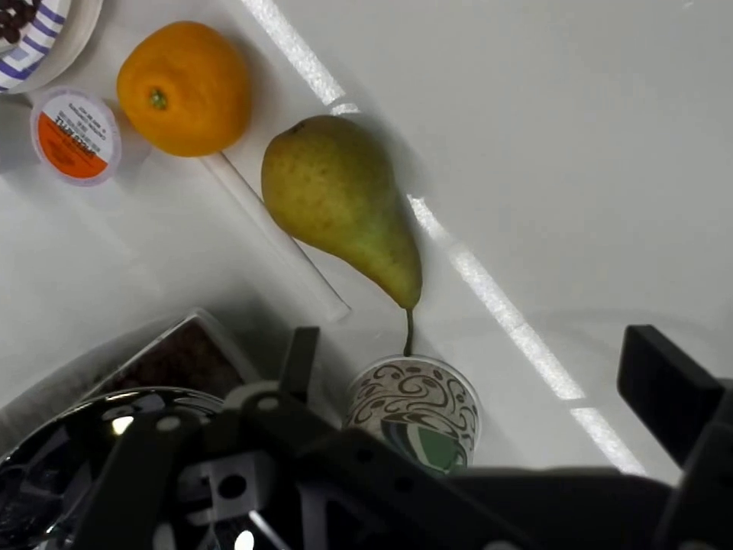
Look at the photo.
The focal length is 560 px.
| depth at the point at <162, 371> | 0.255 meters |
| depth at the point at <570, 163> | 0.291 meters |
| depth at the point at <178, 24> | 0.272 meters |
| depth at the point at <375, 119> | 0.301 meters |
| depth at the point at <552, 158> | 0.292 meters |
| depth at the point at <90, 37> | 0.312 meters |
